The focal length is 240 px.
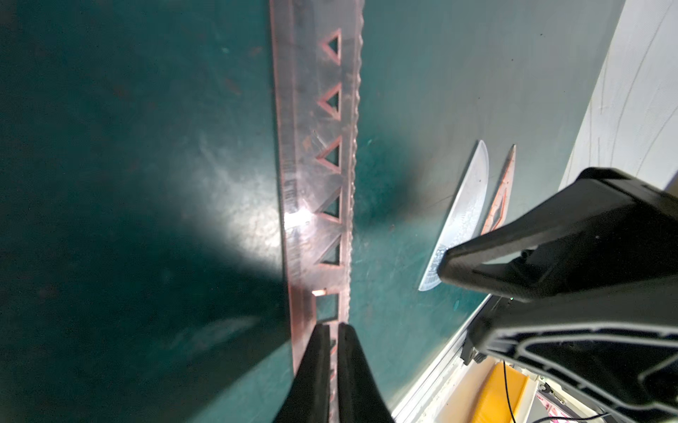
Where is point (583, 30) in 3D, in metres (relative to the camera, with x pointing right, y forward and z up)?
(0.264, 0.252, 0.176)

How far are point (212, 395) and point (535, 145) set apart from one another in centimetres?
33.7

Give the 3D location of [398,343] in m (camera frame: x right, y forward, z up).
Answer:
(0.045, 0.172, -0.094)

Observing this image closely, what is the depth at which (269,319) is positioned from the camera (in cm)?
8.7

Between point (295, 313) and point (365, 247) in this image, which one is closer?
point (295, 313)

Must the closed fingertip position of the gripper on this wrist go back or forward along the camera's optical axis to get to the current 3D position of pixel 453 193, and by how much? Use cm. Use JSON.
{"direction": "forward", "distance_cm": 6.3}

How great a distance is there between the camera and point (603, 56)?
369 mm

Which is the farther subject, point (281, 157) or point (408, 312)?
point (408, 312)

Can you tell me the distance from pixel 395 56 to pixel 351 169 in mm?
45

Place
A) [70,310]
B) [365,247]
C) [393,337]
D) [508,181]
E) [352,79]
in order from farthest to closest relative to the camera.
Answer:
1. [508,181]
2. [393,337]
3. [365,247]
4. [352,79]
5. [70,310]

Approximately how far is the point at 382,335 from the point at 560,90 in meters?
0.310

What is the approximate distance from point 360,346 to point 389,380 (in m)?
0.134

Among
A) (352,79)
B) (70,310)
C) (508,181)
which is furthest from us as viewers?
(508,181)

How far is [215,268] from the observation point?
6.9cm

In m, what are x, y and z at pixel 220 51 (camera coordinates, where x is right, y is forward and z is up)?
(-0.027, 0.054, 0.033)

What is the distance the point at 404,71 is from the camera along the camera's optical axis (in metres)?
0.095

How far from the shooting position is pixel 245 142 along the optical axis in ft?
0.209

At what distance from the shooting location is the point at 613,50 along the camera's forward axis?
391 millimetres

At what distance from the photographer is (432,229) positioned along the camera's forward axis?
0.501 ft

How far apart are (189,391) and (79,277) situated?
4.8cm

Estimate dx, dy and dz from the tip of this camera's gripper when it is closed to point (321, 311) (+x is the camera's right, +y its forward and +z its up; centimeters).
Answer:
(-0.6, 0.2, 1.0)

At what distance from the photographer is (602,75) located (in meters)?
0.402

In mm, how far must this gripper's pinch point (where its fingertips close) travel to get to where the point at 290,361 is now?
24

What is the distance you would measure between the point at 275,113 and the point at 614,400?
0.144 m

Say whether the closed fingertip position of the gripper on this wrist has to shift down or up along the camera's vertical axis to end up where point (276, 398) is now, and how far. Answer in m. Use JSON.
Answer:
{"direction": "down", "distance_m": 0.028}

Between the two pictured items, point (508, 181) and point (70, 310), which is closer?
point (70, 310)

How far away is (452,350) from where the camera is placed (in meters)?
0.281
